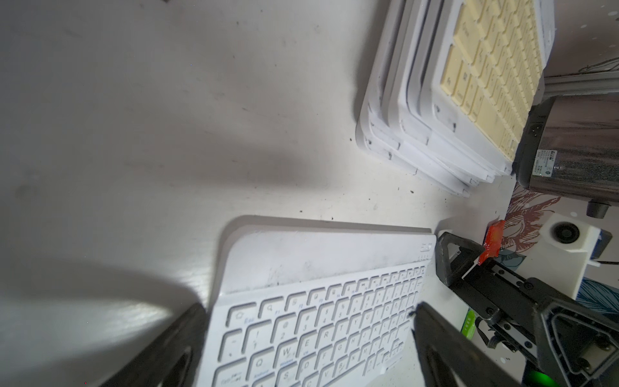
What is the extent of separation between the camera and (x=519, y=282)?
25.1 cm

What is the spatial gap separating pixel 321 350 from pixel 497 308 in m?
0.223

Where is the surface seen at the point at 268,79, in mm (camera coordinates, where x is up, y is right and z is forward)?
(44, -17, 92)

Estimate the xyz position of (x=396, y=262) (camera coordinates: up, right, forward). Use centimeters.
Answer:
(-6.2, 7.9, 19.6)

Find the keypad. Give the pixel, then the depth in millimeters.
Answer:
(318,302), 136 millimeters

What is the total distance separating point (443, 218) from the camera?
271 millimetres

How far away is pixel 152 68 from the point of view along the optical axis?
0.069m

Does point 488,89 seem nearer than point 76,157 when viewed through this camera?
No

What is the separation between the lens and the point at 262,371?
11.9cm

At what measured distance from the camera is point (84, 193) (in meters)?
0.065

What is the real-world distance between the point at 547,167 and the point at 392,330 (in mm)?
452

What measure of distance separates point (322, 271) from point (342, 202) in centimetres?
4.2

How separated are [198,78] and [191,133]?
18 millimetres

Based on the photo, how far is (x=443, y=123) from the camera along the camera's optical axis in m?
0.113

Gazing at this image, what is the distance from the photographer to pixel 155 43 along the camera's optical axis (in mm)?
68

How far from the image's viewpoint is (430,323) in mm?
83

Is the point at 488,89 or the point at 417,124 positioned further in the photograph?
the point at 488,89
